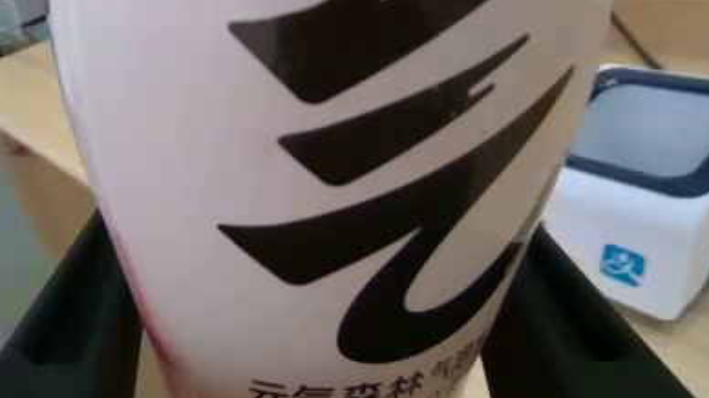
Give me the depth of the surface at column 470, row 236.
Roughly 7.4 cm.

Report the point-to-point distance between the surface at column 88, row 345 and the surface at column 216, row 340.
1.9 cm or so.

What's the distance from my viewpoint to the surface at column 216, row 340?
I'd say 7.6 cm.

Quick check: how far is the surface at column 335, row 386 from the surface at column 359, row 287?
Approximately 1.7 cm.

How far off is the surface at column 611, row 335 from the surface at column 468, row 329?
Roughly 2.1 cm.

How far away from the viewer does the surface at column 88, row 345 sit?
7.8 cm, roughly.

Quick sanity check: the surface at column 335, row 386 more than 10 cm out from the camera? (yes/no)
no

